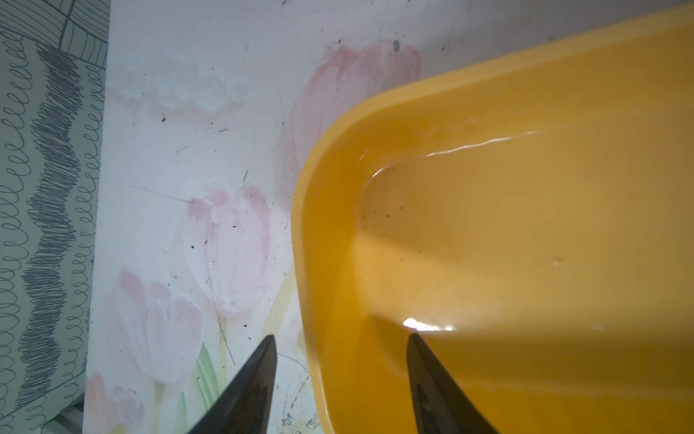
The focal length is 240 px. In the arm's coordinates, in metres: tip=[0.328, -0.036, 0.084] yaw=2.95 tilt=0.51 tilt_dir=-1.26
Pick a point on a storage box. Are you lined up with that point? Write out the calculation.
Storage box: at (488, 225)
Where the gripper would land: (369, 289)
Gap right in the picture ~ 0.069 m
Gap up in the picture ~ 0.041 m
Picture right, in the arm's axes = (cos(yaw), sin(yaw)) = (cos(2.95), sin(2.95)) = (-0.982, 0.190)
Picture up, in the arm's axes = (-sin(yaw), cos(yaw)) = (-0.190, -0.982)
Move = gap right * picture right + gap up * picture up = 0.069 * (-0.982, 0.190) + 0.041 * (-0.190, -0.982) = (-0.076, -0.027) m
New position = tip + move = (0.328, -0.036) + (-0.076, -0.027) = (0.252, -0.063) m
Length of the move = sqrt((-0.076)**2 + (-0.027)**2) = 0.081 m
Lined up (within 0.02 m)? 0.081 >= 0.02, so no
